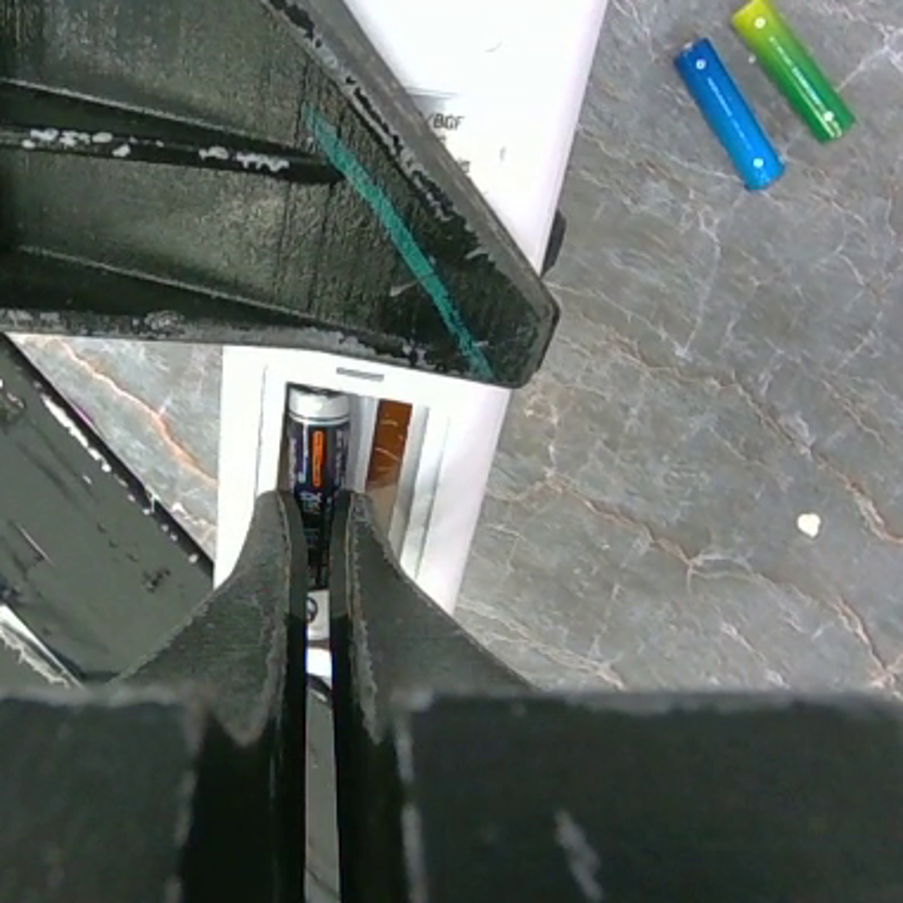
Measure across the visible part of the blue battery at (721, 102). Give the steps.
True size ≈ 4.3 cm
Edge pixels: (687, 45), (770, 184)
Apparent size = √((770 − 687)² + (184 − 45)²) = 162 px
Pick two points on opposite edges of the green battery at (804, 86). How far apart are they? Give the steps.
True size ≈ 4.2 cm
Edge pixels: (747, 6), (839, 135)
Apparent size = √((839 − 747)² + (135 − 6)²) = 158 px
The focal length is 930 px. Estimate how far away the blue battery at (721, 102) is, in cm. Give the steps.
Depth = focal length × true size / apparent size = 930 × 4.3 / 162 = 24.7 cm
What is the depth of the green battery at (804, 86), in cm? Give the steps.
Depth = focal length × true size / apparent size = 930 × 4.2 / 158 = 24.7 cm
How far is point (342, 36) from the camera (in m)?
0.097
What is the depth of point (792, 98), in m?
0.247
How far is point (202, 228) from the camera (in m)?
0.113
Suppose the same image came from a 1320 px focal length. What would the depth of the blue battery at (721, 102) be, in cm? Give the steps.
Depth = focal length × true size / apparent size = 1320 × 4.3 / 162 = 35.0 cm
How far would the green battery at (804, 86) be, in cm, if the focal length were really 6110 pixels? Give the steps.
Depth = focal length × true size / apparent size = 6110 × 4.2 / 158 = 162.4 cm
